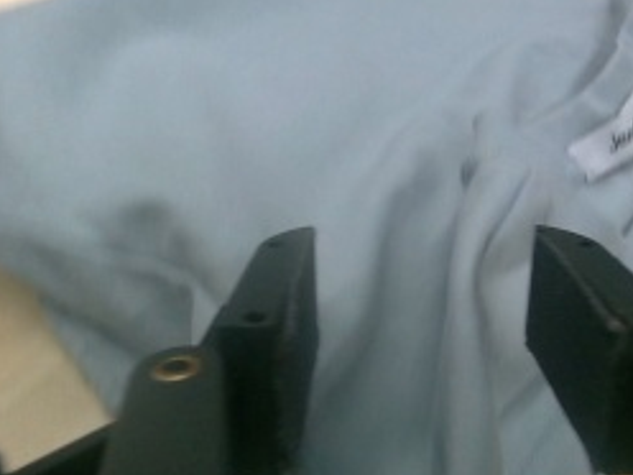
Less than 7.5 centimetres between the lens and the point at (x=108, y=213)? No.
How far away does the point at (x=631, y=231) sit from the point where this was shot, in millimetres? 185 millimetres.
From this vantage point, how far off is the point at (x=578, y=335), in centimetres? 7.9 centimetres.
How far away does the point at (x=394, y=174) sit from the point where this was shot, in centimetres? 18.0 centimetres.
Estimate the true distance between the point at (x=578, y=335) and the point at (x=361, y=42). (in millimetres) 179 millimetres.
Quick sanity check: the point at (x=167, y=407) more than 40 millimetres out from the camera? Yes.
